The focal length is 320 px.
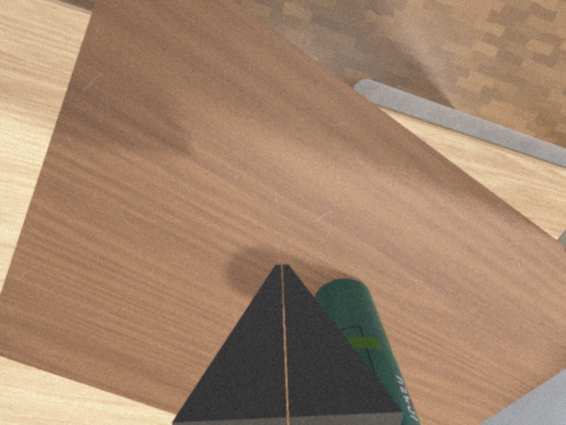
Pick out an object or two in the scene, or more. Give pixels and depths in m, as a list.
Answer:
- can (367,336): 0.225 m

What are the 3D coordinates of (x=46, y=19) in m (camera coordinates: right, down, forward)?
(-0.142, -0.116, 0.192)

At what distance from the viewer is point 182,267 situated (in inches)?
10.95

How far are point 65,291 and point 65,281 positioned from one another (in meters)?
0.01

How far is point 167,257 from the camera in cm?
27.3

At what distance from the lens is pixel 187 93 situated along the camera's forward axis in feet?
0.70

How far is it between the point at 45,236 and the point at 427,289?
332 millimetres

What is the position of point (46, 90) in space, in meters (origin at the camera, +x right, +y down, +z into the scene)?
(-0.155, -0.080, 0.211)

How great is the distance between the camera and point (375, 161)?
23.7cm

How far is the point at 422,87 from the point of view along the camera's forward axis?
3.485 feet

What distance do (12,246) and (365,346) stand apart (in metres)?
0.29

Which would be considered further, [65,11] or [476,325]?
[476,325]

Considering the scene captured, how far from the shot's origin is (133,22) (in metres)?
0.19

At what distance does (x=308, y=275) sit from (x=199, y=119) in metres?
0.16

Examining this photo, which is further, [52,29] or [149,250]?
[149,250]

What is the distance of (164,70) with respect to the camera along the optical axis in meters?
0.21

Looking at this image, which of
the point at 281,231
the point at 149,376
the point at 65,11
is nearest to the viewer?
the point at 65,11

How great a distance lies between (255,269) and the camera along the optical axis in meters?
0.28
